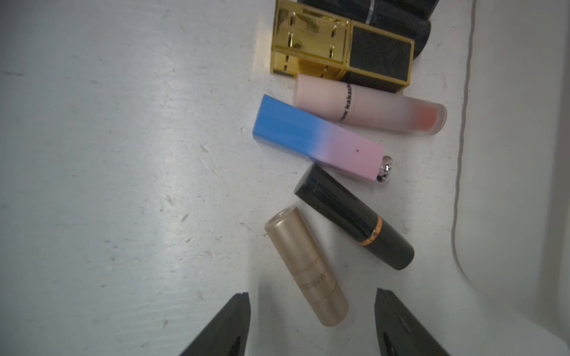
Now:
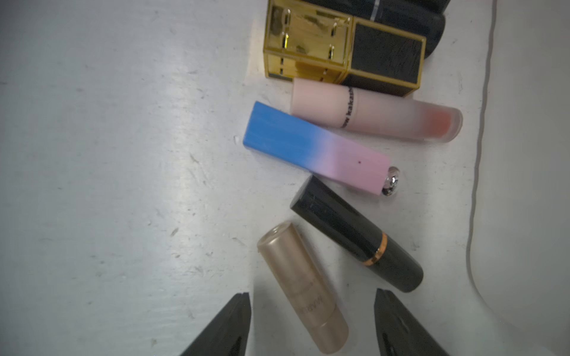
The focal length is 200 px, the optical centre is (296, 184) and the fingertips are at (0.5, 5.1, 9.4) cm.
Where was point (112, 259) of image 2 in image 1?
[125, 244]
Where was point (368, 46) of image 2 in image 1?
[364, 47]
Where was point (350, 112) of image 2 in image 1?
[349, 106]
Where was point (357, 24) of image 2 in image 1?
[355, 27]
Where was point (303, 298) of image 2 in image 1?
[307, 274]
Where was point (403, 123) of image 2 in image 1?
[395, 117]
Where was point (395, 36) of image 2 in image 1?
[388, 38]
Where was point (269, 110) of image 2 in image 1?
[277, 103]
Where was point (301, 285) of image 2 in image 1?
[305, 263]
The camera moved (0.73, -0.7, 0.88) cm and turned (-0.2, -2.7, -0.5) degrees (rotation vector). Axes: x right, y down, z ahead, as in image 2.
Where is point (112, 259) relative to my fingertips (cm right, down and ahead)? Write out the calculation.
Match in image 1: (125, 244)
Lens distortion: small
Without the rotation = (125, 244) rotated by (0.2, 2.7, 0.5) degrees = (140, 240)
Disparity in x = 140 − 112 = 28 px
Pixels from centre = 140 − 296 = -156 px
Depth = (focal length × move right − pixels from centre × move ahead) ÷ disparity = (200 × 0.73 − (-156) × 0.88) ÷ 28 = (146 − (-137.28)) ÷ 28 = 283.28 ÷ 28 = 10.1 cm
Right of the camera ≈ -9.4 cm
Down from the camera ≈ 3.5 cm
Offset = (right, down, depth) − fingertips = (-9.4, 3.5, 10.1) − (0.5, 5.1, 9.4) = (-9.9, -1.6, 0.7) cm
Between the fingers? no
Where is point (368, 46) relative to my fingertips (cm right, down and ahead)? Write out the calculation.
Match in image 1: (364, 47)
Lens distortion: small
Without the rotation = (364, 47) rotated by (0.2, 2.7, 0.5) degrees = (376, 44)
Disparity in x = 376 − 368 = 8 px, too small to triangulate
Depth ≈ 9.4 cm
Right of the camera ≈ 3.4 cm
Down from the camera ≈ -6.1 cm
Offset = (right, down, depth) − fingertips = (3.4, -6.1, 9.4) − (0.5, 5.1, 9.4) = (2.9, -11.2, 0.0) cm
Between the fingers? no
